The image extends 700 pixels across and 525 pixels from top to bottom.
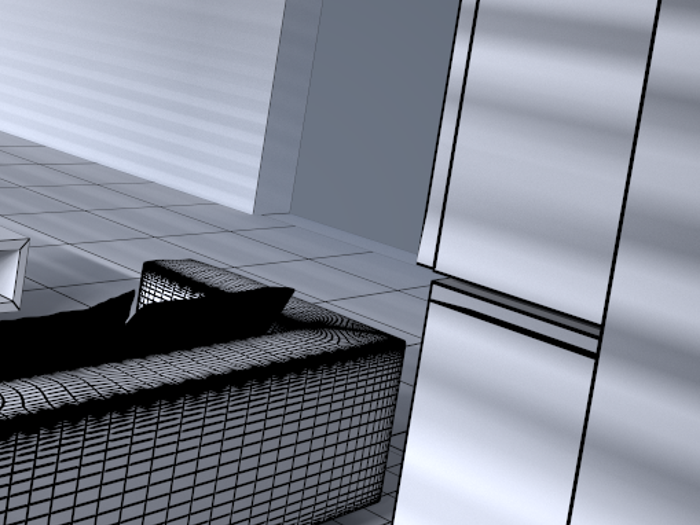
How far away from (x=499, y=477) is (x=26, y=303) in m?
4.02

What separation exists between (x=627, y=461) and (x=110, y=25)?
7.80 m

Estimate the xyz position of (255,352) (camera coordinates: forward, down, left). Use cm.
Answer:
(314, 22, 24)

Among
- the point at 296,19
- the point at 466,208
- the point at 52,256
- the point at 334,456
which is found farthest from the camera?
the point at 296,19

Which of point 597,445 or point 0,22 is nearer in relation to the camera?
point 597,445

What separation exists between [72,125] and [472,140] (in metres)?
7.74

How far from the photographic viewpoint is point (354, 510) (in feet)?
11.5

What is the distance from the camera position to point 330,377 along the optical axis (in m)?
3.26

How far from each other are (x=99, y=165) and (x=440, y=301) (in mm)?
7392

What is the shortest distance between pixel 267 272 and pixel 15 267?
196cm

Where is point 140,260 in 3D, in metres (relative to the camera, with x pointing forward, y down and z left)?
(6.09, -0.01, 1.05)

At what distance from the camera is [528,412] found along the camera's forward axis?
1309 mm

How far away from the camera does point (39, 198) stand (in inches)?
279

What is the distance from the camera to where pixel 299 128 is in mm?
7829

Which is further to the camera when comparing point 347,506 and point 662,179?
point 347,506

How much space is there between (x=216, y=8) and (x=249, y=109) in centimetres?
73

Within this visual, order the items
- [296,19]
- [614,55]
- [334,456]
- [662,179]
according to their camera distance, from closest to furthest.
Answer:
[662,179] < [614,55] < [334,456] < [296,19]

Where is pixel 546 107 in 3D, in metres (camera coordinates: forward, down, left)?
(1.26, -0.16, -0.20)

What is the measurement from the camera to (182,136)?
8.03 metres

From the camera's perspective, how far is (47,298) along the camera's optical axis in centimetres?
518

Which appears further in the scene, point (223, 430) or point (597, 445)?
point (223, 430)

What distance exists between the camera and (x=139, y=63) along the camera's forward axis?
8232 millimetres

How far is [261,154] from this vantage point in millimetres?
7611
